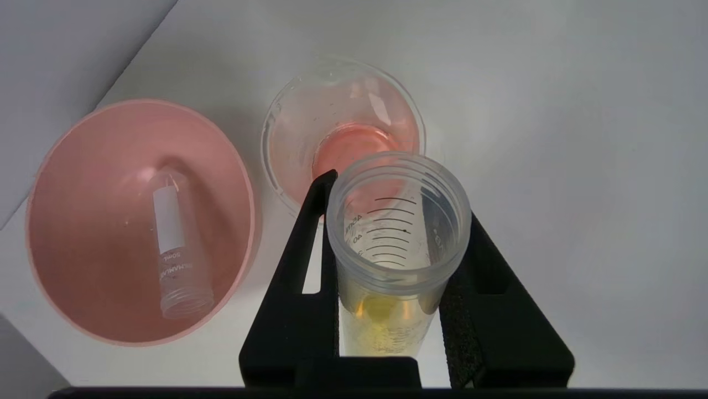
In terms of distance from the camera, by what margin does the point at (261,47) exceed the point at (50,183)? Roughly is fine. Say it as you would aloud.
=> Three inches.
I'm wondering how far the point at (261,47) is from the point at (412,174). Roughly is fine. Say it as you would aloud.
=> Ten inches.
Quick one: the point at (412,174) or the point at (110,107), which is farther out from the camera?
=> The point at (110,107).
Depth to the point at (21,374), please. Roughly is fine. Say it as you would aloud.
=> Twelve inches.
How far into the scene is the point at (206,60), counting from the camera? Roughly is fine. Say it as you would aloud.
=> Twelve inches.
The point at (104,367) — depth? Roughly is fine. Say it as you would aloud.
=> Twelve inches.
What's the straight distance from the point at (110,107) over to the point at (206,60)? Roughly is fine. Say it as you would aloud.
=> Four inches.
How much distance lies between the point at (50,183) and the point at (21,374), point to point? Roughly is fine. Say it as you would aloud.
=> Eight inches.
